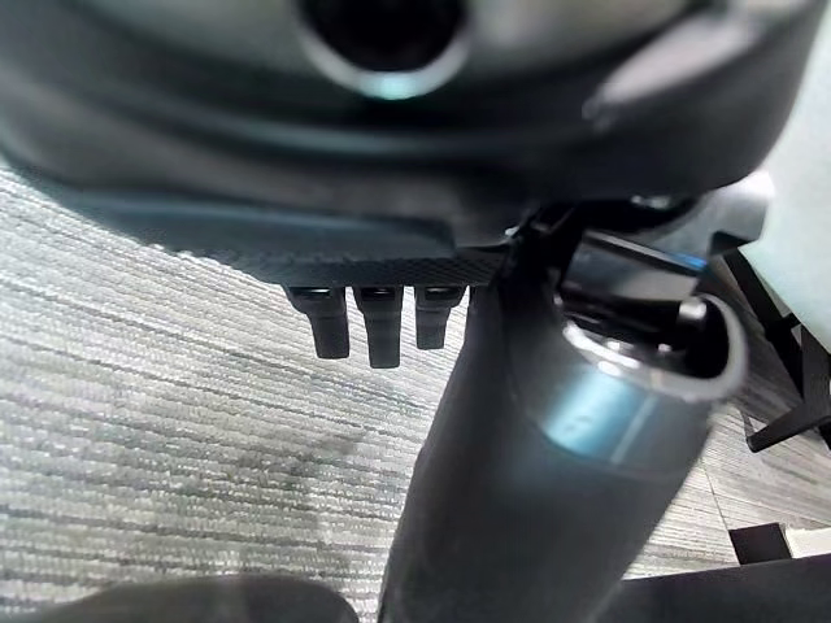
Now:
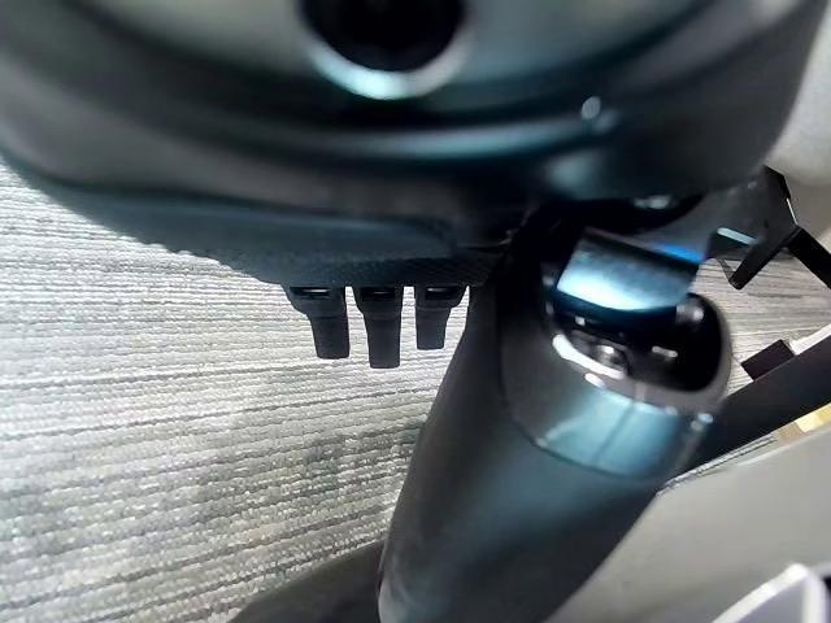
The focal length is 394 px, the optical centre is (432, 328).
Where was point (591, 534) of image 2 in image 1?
on the gripper
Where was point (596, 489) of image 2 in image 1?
on the gripper
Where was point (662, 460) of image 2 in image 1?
on the gripper
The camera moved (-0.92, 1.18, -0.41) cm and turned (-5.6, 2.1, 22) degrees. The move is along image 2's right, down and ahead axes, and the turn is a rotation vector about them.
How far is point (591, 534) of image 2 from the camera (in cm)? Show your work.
Match in image 1: it moves with the camera, so can't triangulate
Depth by eye ≈ 6.5 cm
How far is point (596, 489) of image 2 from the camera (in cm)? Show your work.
Match in image 1: it moves with the camera, so can't triangulate
Depth by eye ≈ 5.8 cm
